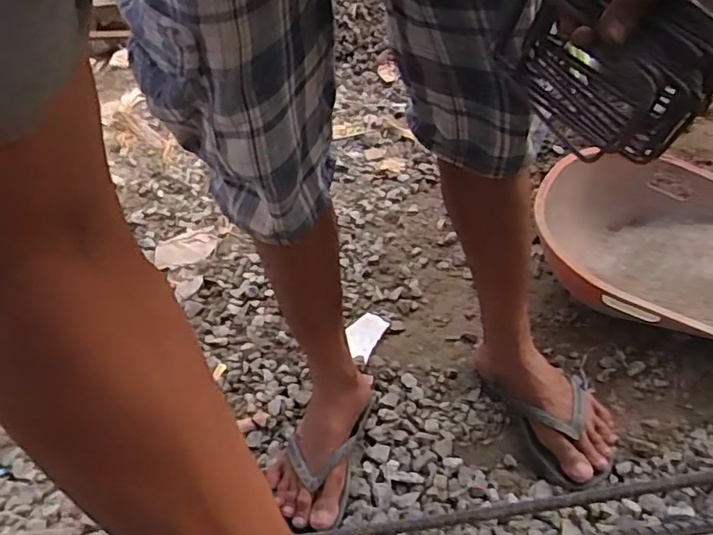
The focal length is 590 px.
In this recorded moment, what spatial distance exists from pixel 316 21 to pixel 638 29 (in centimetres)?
30.7

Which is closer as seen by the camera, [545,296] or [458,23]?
[458,23]

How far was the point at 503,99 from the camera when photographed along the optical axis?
59.2cm

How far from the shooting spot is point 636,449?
2.593 feet

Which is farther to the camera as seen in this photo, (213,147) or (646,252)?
(646,252)

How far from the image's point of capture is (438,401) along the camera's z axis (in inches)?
34.94

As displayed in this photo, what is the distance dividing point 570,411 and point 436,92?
1.512 ft

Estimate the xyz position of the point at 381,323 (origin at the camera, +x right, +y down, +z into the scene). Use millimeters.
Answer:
(44, 97, 1021)

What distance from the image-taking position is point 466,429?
2.752 feet

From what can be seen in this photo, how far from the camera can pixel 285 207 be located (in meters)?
0.62

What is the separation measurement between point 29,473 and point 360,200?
2.515 ft

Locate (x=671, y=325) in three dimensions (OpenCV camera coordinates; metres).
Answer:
(0.453, 0.083, 0.830)

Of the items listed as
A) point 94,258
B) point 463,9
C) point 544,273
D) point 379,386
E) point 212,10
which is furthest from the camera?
point 544,273

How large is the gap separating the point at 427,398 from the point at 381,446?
10.2 centimetres

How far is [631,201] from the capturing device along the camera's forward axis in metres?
1.12

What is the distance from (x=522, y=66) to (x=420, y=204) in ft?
2.38

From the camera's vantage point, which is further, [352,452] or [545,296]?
[545,296]

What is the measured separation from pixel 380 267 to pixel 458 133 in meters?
0.50

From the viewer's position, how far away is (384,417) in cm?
88.6

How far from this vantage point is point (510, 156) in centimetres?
64.4

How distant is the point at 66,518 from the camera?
0.81m

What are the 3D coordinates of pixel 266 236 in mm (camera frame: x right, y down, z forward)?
(-102, -36, 680)

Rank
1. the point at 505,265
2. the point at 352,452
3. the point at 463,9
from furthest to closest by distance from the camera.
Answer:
the point at 352,452
the point at 505,265
the point at 463,9
